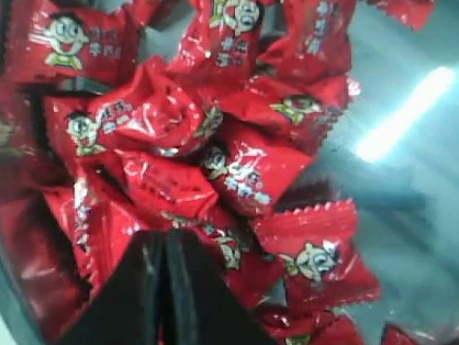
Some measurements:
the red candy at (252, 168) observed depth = 15.4 centimeters
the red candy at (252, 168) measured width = 2.4 centimeters
